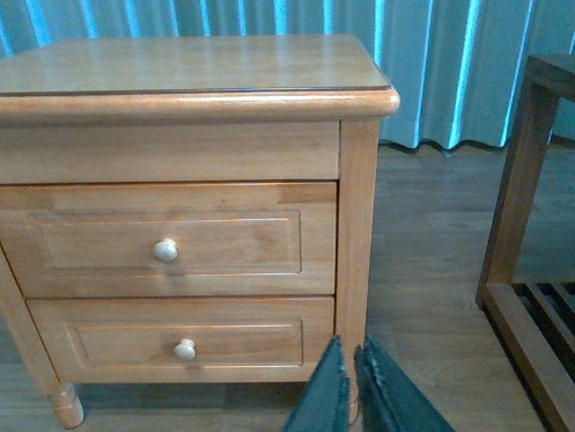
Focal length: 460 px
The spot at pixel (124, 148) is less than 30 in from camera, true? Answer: yes
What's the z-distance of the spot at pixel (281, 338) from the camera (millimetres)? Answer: About 572 mm.
